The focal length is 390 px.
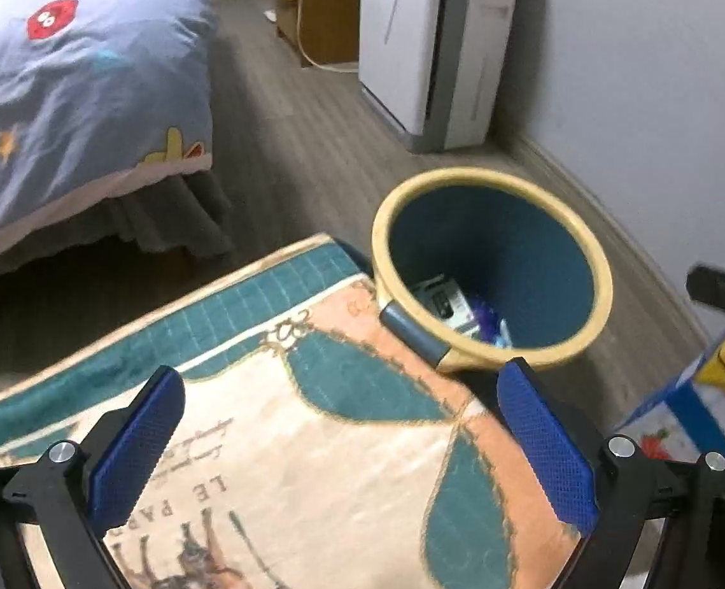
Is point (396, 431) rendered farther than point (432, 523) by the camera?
Yes

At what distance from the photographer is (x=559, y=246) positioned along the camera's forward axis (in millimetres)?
435

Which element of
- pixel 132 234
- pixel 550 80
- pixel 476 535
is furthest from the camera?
pixel 550 80

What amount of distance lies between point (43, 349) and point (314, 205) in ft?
2.022

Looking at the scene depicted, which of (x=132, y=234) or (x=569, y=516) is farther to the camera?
(x=132, y=234)

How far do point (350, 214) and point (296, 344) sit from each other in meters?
0.489

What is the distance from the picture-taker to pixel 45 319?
572 millimetres

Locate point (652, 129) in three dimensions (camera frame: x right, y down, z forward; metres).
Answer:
(0.557, -0.292, 0.542)

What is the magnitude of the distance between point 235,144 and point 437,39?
565 millimetres

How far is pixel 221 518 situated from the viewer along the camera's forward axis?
24.7 cm

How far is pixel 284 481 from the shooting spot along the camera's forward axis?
0.880ft

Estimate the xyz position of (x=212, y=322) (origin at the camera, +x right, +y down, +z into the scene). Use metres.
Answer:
(-0.137, 0.027, 0.342)

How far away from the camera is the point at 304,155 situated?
89.5 centimetres

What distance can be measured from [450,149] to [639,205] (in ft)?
1.645

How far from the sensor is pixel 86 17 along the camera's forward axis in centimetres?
27.8

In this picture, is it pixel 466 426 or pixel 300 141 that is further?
pixel 300 141

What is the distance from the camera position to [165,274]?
0.656 m

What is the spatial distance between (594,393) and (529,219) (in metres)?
0.336

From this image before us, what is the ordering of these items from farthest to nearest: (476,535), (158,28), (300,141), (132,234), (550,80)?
1. (300,141)
2. (550,80)
3. (132,234)
4. (158,28)
5. (476,535)

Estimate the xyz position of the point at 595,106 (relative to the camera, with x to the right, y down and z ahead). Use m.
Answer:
(0.500, -0.381, 0.651)

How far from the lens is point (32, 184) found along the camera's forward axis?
335mm

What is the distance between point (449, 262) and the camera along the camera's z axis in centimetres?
54.6

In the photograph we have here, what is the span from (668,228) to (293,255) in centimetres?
70.0
